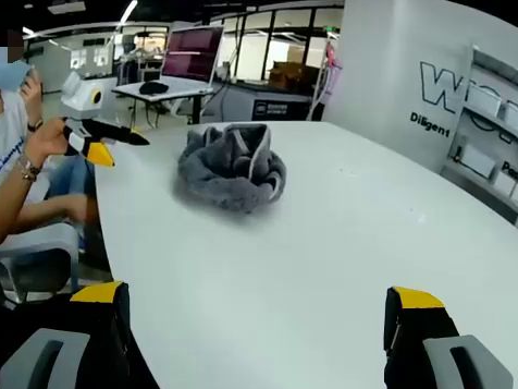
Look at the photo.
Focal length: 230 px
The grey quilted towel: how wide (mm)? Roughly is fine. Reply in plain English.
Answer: From the image, the width of the grey quilted towel is estimated at 188 millimeters.
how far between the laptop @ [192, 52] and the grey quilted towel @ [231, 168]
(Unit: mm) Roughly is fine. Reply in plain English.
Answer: The Euclidean distance from the laptop @ [192, 52] to the grey quilted towel @ [231, 168] measures 633 millimeters.
